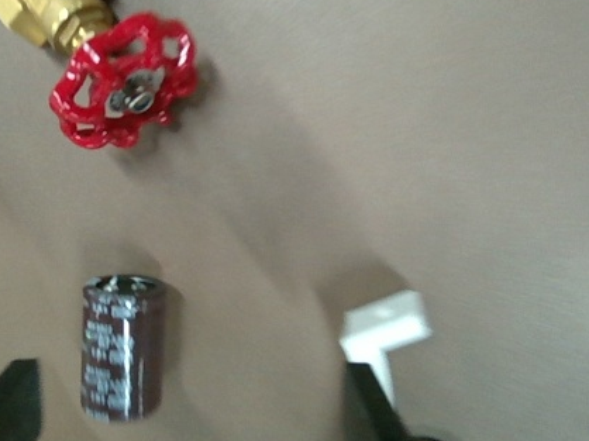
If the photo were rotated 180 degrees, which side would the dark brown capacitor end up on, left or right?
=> Right.
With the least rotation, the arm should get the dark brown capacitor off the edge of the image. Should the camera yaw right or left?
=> Right.
